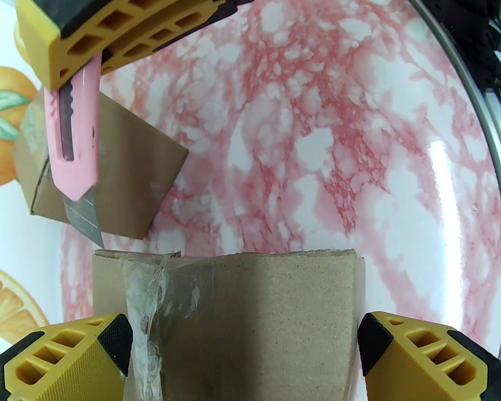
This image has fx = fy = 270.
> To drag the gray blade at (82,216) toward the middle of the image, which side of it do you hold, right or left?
Right.
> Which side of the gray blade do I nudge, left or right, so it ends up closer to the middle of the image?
Left.
